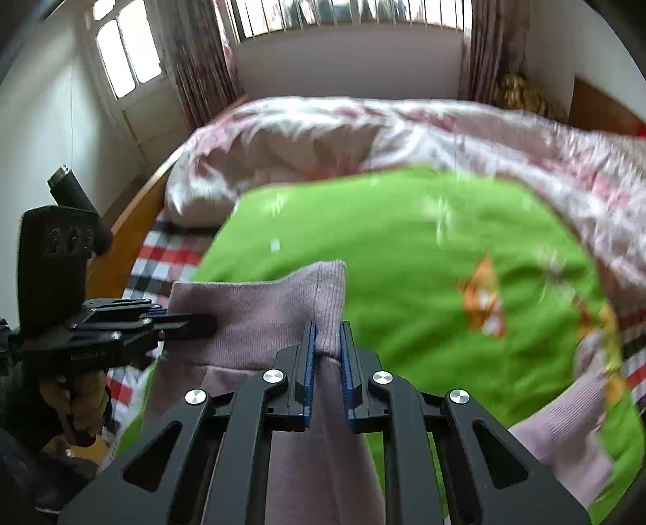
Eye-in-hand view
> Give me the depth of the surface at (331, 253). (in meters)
0.195 meters from the camera.
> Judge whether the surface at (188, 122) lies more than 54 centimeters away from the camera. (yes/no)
Yes.
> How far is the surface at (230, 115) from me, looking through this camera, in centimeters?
Looks like 63.6 centimeters.
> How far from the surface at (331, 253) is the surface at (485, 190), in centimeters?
Roughly 19.4 centimeters in a straight line.
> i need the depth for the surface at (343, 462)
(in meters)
Estimated at 0.089 meters.
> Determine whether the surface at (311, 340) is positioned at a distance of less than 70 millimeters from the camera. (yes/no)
No.
